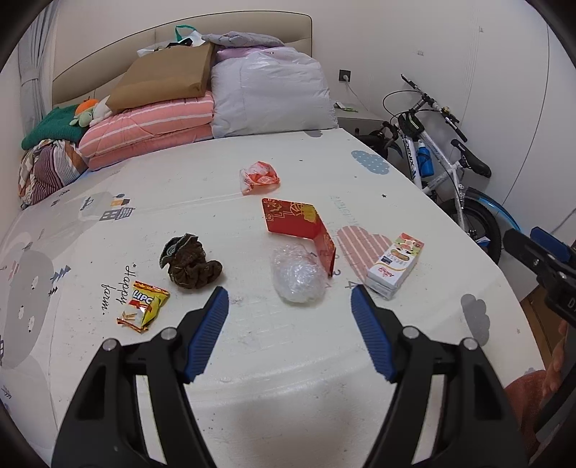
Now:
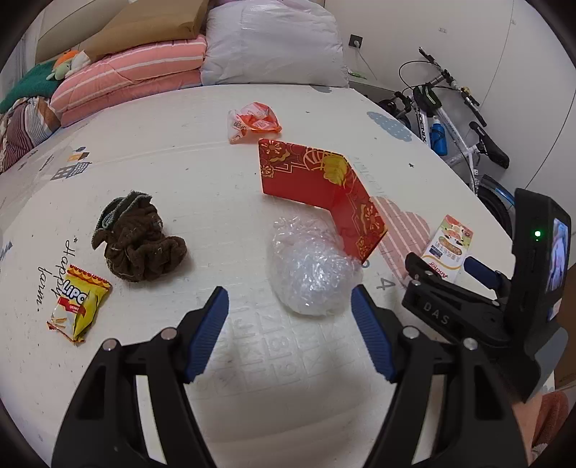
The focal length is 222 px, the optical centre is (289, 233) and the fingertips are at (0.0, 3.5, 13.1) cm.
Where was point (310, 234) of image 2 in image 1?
[295, 255]
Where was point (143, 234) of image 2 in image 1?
[195, 259]
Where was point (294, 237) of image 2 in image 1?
[285, 257]
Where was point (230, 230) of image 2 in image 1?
[248, 256]
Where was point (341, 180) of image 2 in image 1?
[315, 220]
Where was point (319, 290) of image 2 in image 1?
[300, 285]
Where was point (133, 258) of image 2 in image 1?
[191, 272]
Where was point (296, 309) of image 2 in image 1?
[288, 298]
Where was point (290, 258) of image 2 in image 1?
[283, 269]
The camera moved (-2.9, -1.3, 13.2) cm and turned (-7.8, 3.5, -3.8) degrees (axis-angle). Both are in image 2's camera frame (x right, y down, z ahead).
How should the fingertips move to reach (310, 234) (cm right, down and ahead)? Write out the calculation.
Match in image 1: (295, 255)
Lens distortion: small
Without the rotation = (295, 255) rotated by (7.8, -3.5, 3.8) degrees = (281, 225)
Disparity in x = 281 - 310 = -29 px
Pixels from centre = 281 - 289 = -8 px
Depth = (focal length · move right - pixels from centre · move ahead) / disparity = (222 · (-2.9) - (-8) · 13.2) / (-29) = (-643.8 - (-105.6)) / (-29) = -538.2 / (-29) = 18.6 cm
Right of the camera = (x - centre x) · depth / focal length = (310 - 289) · 18.6 / 222 = 1.8 cm
Down from the camera = (y - centre y) · depth / focal length = (234 - 233) · 18.6 / 222 = 0.1 cm
Offset = (right, down, depth) - fingertips = (1.8, 0.1, 18.6) - (0.0, 3.5, 13.1) = (1.8, -3.4, 5.5) cm
Between the fingers? no
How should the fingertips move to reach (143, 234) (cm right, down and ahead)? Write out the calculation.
Match in image 1: (195, 259)
Lens distortion: too large to triangulate
Estimated depth ≈ 15.9 cm
Right of the camera ≈ -12.4 cm
Down from the camera ≈ 0.1 cm
Offset = (right, down, depth) - fingertips = (-12.4, 0.1, 15.9) - (0.0, 3.5, 13.1) = (-12.4, -3.4, 2.8) cm
Between the fingers? no
